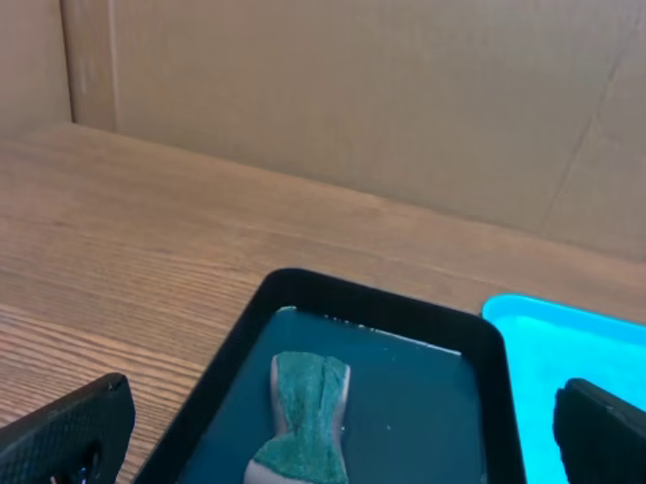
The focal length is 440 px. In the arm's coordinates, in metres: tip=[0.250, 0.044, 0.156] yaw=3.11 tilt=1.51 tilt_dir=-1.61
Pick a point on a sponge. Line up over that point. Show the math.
Sponge: pixel (298, 459)
Going straight down, the gripper lands: below the picture
Error right in the picture ≈ 0.003 m
Error up in the picture ≈ 0.076 m
Picture right, in the arm's axes = (cos(yaw), sin(yaw)) = (cos(3.11), sin(3.11)) = (-1.000, 0.032)
Picture up, in the arm's axes = (-sin(yaw), cos(yaw)) = (-0.032, -1.000)
Move = error right * picture right + error up * picture up = 0.003 * (-1.000, 0.032) + 0.076 * (-0.032, -1.000) = (-0.005, -0.076) m
New position = tip + move = (0.250, 0.044) + (-0.005, -0.076) = (0.245, -0.032) m
Length of the move = sqrt((-0.005)^2 + (-0.076)^2) = 0.076 m
Lined up to begin with (within 0.02 m)? 0.076 >= 0.02, so no
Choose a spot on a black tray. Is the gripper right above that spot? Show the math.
Black tray: pixel (429, 416)
Going straight down, the gripper lands: below the picture
Error right in the picture ≈ 0.090 m
Error up in the picture ≈ 0.135 m
Picture right, in the arm's axes = (cos(yaw), sin(yaw)) = (cos(3.11), sin(3.11)) = (-1.000, 0.032)
Picture up, in the arm's axes = (-sin(yaw), cos(yaw)) = (-0.032, -1.000)
Move = error right * picture right + error up * picture up = 0.090 * (-1.000, 0.032) + 0.135 * (-0.032, -1.000) = (-0.094, -0.132) m
New position = tip + move = (0.250, 0.044) + (-0.094, -0.132) = (0.156, -0.088) m
Length of the move = sqrt((-0.094)^2 + (-0.132)^2) = 0.162 m
Lined up (within 0.02 m)? 0.162 >= 0.02, so no
